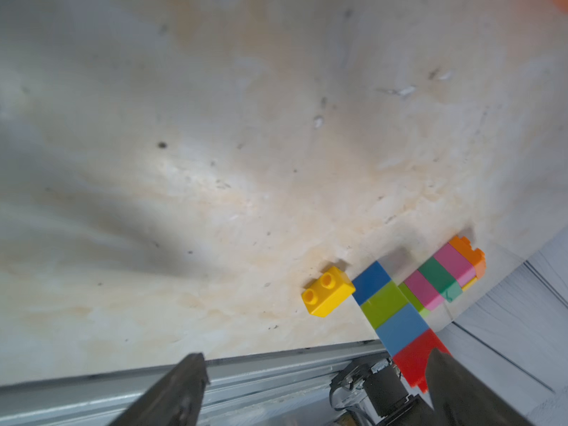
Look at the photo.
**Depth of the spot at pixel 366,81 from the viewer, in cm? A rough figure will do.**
It's about 9 cm away.

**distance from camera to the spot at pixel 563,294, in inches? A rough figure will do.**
Somewhere near 18 in.

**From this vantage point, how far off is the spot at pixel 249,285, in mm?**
About 135 mm from the camera.

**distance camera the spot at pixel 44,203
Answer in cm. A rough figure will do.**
About 8 cm from the camera.

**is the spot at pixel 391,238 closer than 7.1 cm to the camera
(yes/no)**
No

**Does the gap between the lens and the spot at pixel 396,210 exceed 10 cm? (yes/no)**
Yes

